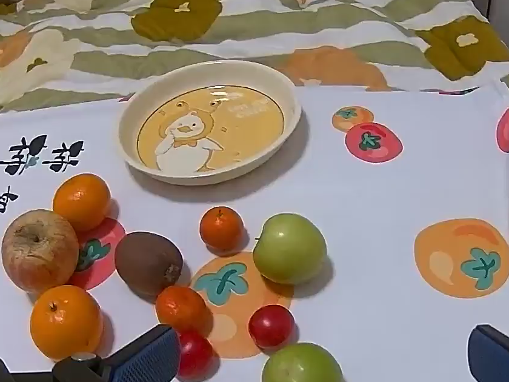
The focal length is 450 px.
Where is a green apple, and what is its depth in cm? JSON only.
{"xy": [291, 247], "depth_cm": 33.2}
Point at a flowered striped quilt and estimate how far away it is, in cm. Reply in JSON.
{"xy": [375, 17], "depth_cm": 92.0}
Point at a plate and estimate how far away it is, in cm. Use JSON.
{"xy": [203, 123], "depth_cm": 48.2}
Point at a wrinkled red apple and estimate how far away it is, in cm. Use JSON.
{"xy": [39, 247], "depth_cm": 31.5}
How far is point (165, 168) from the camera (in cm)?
43.8
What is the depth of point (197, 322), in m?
0.320
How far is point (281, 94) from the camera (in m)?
0.489
